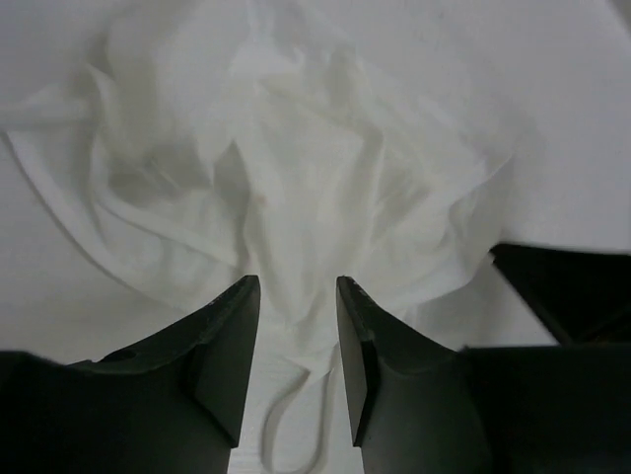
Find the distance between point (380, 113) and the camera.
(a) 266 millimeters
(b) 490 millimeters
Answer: (a) 266 millimeters
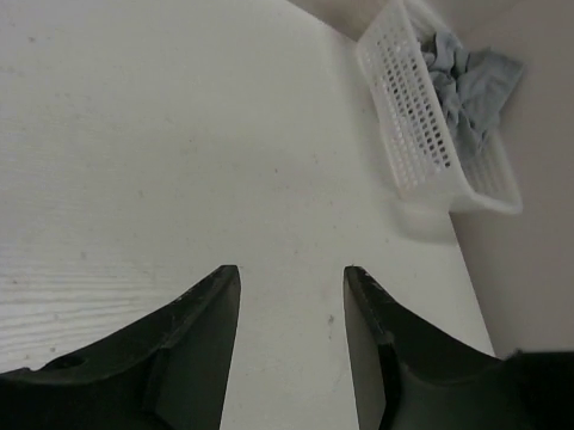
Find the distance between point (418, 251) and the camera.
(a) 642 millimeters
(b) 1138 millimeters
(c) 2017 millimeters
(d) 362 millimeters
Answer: (a) 642 millimeters
